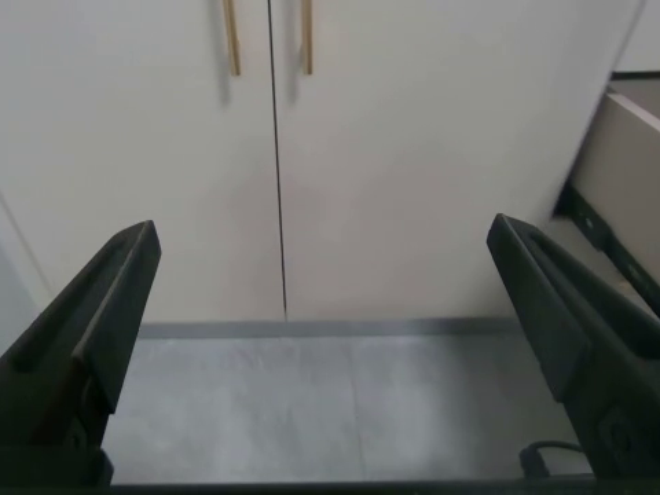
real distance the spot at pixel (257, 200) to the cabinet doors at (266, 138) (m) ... 0.103
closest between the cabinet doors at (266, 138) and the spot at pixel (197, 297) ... cabinet doors at (266, 138)
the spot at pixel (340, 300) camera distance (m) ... 0.823
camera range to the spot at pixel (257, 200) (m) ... 0.656
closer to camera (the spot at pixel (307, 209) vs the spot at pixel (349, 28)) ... spot at pixel (349, 28)
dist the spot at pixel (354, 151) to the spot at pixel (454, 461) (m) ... 0.557
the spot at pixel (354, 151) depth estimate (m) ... 0.616
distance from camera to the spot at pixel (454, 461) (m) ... 0.780
